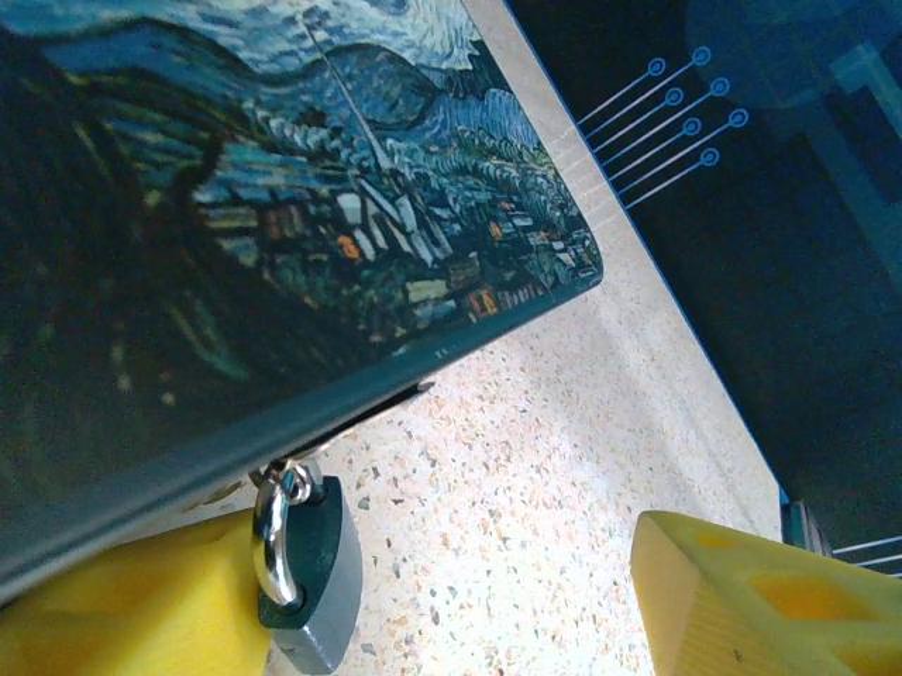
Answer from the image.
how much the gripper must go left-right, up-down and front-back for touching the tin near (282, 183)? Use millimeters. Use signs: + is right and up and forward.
-18, 62, -12

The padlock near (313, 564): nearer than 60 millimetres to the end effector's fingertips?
Yes

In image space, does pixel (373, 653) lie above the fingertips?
No

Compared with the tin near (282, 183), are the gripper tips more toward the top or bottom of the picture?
Bottom

